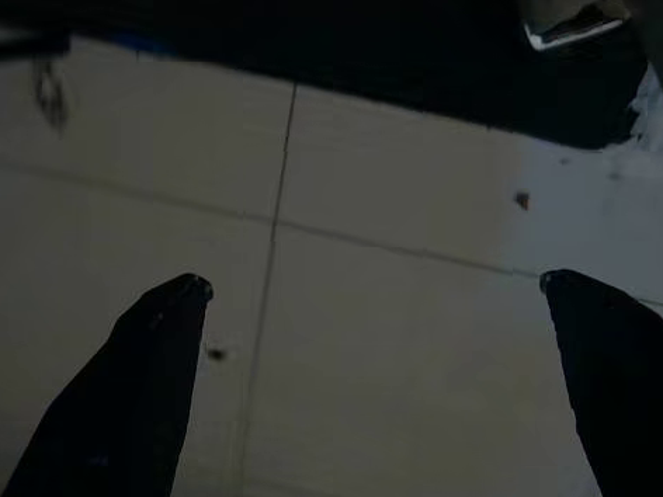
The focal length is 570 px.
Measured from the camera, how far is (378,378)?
86.6 cm

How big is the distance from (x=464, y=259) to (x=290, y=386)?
361 millimetres

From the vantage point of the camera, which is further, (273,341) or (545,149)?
(273,341)

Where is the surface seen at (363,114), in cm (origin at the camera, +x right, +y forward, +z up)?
(3.5, 62.5, 14.9)

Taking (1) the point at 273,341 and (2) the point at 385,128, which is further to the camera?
(1) the point at 273,341

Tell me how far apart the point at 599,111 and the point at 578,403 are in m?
0.546

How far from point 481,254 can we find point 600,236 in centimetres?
13.9

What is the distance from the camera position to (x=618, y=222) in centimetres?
65.2

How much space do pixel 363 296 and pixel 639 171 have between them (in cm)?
37.3

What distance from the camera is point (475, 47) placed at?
54.3 centimetres

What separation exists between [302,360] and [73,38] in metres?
0.533

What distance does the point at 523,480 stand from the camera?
37.77 inches

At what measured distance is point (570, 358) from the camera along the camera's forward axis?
0.322 feet

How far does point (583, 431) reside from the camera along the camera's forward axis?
0.094m

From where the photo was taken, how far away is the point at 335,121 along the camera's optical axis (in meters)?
0.638

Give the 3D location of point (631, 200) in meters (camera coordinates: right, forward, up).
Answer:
(0.337, 0.633, 0.055)

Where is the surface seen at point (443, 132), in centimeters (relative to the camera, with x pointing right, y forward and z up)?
(12.3, 61.9, 12.7)

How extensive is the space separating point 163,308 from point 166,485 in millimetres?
27

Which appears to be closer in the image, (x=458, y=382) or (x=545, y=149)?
(x=545, y=149)

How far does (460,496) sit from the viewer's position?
39.11 inches

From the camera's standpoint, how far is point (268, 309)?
830 mm
